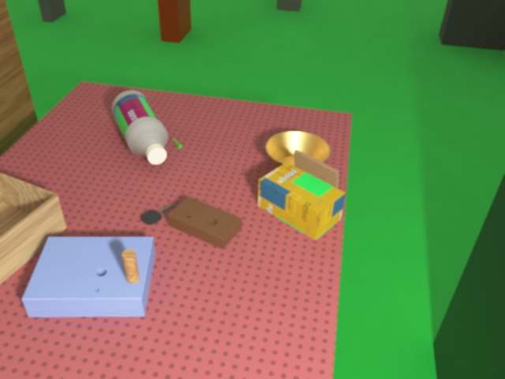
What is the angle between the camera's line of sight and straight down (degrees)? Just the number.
52

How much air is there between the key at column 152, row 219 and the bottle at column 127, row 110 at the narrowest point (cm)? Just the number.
8.4

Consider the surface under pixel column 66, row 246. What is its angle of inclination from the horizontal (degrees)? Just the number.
0

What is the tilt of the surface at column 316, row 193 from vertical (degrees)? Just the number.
90

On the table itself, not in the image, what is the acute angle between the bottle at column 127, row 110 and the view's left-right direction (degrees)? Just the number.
65

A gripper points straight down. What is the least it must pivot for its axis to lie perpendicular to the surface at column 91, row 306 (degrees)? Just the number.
90

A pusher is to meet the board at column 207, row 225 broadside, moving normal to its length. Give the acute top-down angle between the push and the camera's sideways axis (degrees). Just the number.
61

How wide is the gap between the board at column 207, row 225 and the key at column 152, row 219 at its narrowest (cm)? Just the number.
1.6

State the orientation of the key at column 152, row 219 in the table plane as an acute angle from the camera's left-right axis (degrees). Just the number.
47

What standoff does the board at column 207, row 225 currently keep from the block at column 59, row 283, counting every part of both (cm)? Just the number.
5.4

